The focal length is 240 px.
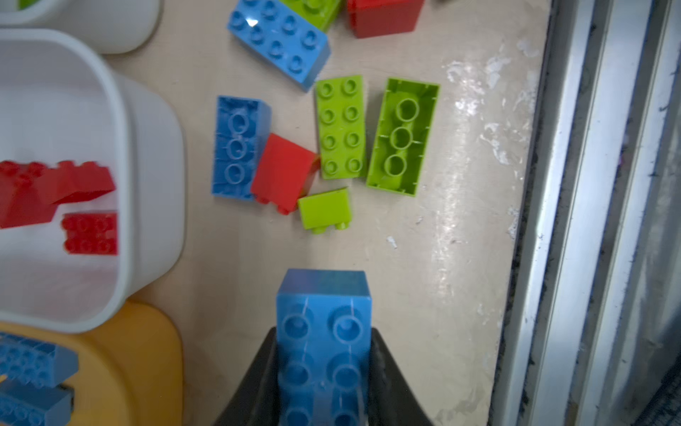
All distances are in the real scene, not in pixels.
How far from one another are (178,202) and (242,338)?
11.8 centimetres

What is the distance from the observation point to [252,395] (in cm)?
6.2

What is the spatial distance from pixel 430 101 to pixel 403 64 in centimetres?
3.6

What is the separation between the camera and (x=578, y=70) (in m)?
0.149

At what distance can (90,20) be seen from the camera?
5.77 inches

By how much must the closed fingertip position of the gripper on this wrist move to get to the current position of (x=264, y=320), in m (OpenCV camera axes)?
(-0.051, 0.039, 0.105)

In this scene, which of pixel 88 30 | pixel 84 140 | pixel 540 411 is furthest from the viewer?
pixel 84 140

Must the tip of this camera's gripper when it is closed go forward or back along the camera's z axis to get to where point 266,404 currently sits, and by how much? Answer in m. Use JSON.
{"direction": "back", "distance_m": 0.028}

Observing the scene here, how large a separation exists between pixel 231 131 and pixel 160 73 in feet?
0.276

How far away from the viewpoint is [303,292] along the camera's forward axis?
7.8 cm

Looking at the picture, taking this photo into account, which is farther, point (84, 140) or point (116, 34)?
point (84, 140)

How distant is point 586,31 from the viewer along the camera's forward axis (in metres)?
0.145

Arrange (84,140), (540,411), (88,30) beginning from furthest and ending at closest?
(84,140), (540,411), (88,30)

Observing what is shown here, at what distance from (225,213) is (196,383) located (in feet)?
0.496

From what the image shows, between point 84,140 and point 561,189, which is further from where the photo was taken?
point 84,140

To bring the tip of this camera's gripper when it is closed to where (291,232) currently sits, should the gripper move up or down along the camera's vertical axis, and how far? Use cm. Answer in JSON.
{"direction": "up", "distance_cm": 3.1}

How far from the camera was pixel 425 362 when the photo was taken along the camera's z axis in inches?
7.20

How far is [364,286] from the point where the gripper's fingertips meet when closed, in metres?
0.030

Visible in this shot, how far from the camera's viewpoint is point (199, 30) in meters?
0.180

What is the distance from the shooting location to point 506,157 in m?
0.160

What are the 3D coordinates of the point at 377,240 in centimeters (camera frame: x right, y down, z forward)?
(3.8, 2.4, 17.8)

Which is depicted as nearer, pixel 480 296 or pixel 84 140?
pixel 480 296

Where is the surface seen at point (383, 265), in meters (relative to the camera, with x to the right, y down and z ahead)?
(0.043, 0.042, 0.180)

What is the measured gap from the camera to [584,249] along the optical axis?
160 mm

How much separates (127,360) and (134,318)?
3.5 cm

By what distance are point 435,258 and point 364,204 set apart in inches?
2.50

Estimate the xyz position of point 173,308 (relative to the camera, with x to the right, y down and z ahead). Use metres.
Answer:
(-0.135, 0.085, 0.210)
